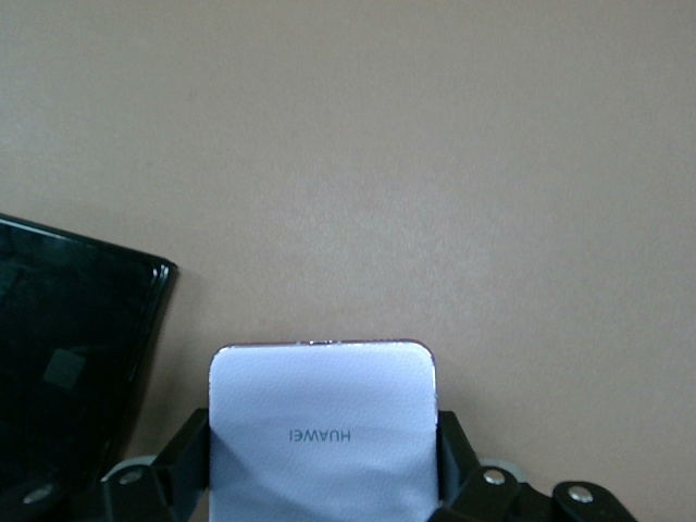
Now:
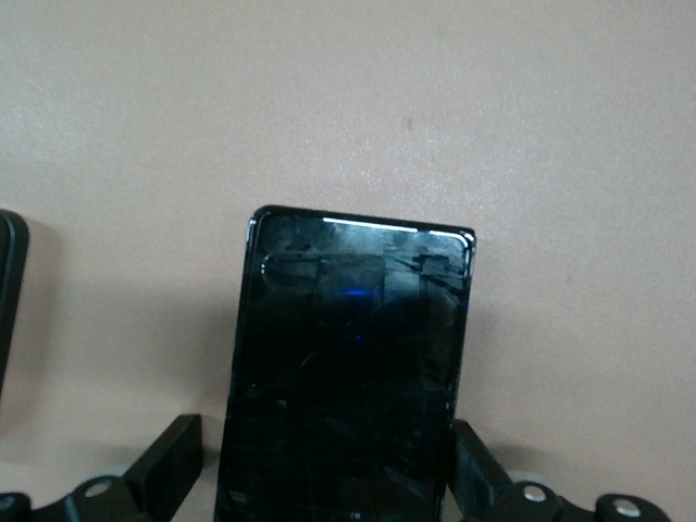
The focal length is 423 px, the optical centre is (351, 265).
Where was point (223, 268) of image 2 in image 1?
out of view
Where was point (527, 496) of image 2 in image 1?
on the gripper
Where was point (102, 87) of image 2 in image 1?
out of view
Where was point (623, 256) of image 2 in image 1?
[311, 306]
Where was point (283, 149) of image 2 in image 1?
[33, 170]
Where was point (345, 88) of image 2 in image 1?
[99, 129]
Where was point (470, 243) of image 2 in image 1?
[158, 271]
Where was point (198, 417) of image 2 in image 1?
on the gripper
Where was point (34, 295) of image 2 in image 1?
out of view
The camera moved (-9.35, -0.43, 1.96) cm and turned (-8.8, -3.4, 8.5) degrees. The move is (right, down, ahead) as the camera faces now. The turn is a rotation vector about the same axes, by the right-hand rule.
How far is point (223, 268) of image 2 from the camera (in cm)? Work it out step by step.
In image 1: out of view, so can't triangulate
Depth by eye ≈ 13.9 cm
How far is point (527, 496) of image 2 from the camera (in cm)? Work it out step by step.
In image 1: it moves with the camera, so can't triangulate
Depth by eye ≈ 10.0 cm
